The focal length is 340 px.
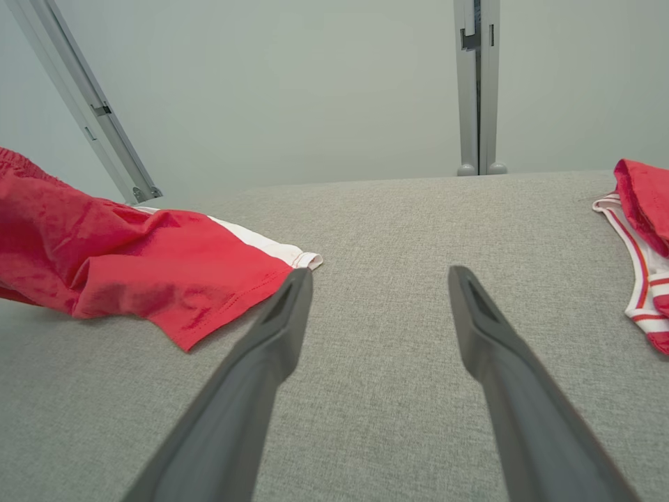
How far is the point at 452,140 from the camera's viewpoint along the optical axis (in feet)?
2.410

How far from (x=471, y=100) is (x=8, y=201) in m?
0.721

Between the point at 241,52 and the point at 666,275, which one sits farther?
the point at 241,52

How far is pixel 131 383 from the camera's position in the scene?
270mm

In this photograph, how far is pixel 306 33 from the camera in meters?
0.716

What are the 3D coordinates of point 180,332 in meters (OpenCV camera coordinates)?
(-0.123, 0.066, 0.287)

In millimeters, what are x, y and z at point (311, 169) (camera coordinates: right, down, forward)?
(-61, -213, 910)

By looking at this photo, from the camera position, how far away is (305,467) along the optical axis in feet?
0.614

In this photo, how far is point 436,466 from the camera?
16.8 cm

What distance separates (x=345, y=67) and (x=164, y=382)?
2.267 feet

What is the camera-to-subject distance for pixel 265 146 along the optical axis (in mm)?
914

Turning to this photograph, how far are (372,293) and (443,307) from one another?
0.057 metres

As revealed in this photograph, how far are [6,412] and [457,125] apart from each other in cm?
78.8

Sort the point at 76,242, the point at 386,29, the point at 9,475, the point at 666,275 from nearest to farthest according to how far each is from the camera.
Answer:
the point at 666,275
the point at 9,475
the point at 76,242
the point at 386,29

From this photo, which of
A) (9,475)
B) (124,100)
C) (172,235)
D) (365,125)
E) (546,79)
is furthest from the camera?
(124,100)

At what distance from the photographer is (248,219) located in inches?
17.51

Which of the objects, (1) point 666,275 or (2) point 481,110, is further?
(2) point 481,110

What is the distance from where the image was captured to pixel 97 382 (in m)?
0.282

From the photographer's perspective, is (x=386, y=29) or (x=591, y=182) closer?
(x=591, y=182)

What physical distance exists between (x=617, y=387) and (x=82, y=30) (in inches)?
49.50

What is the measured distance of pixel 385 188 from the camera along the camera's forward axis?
44.3 centimetres

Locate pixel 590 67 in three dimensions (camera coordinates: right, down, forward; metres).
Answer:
(0.460, -0.332, 0.565)

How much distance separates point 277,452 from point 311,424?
0.023m
